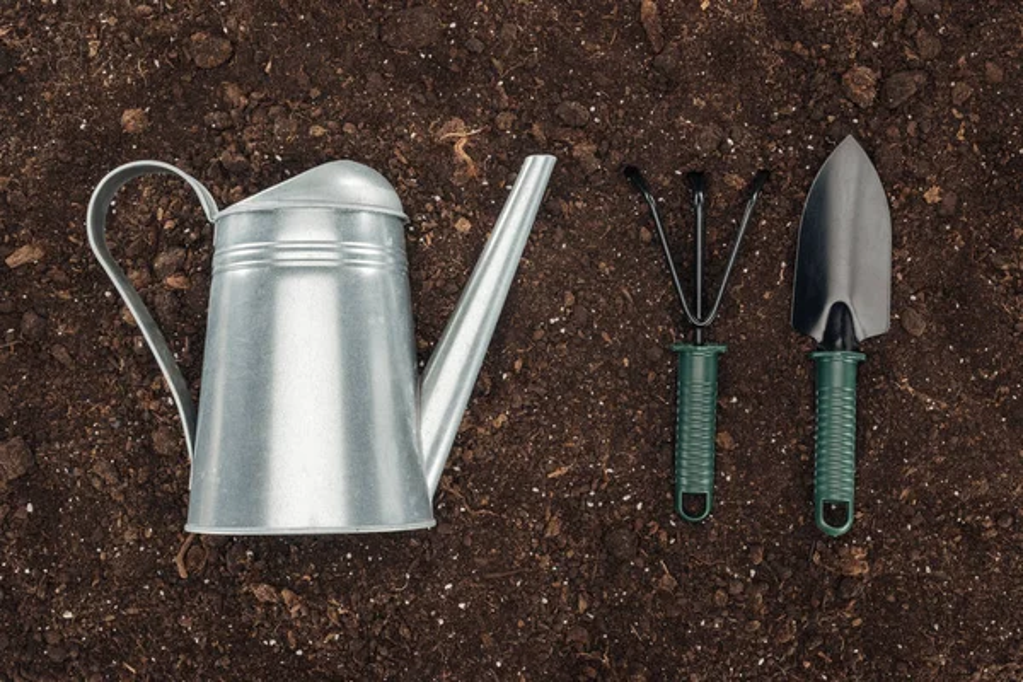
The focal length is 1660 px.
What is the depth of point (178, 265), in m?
1.156
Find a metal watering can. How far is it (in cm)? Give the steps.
Location: (323, 353)
Edges: (275, 534), (370, 169)
Size in pixels = √((370 - 275)² + (534 - 169)²) = 377 px
Physical size ≈ 23.1 cm
Depth = focal length · physical size / size in pixels = 1660 · 23.1 / 377 = 101.7 cm
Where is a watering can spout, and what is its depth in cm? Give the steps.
Location: (474, 319)
Edges: (427, 483), (539, 156)
Size in pixels = √((539 - 427)² + (483 - 156)²) = 346 px
Physical size ≈ 22.2 cm
Depth = focal length · physical size / size in pixels = 1660 · 22.2 / 346 = 106.5 cm
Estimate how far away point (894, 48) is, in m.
1.179
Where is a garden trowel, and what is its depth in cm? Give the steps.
Location: (841, 311)
Edges: (831, 532), (848, 137)
Size in pixels = √((848 - 831)² + (532 - 137)²) = 395 px
Physical size ≈ 27.4 cm
Depth = focal length · physical size / size in pixels = 1660 · 27.4 / 395 = 115.1 cm
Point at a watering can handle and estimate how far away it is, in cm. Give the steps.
Location: (127, 287)
Edges: (120, 167), (188, 454)
Size in pixels = √((188 - 120)² + (454 - 167)²) = 295 px
Physical size ≈ 18.3 cm
Depth = focal length · physical size / size in pixels = 1660 · 18.3 / 295 = 103.0 cm
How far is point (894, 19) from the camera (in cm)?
117.9
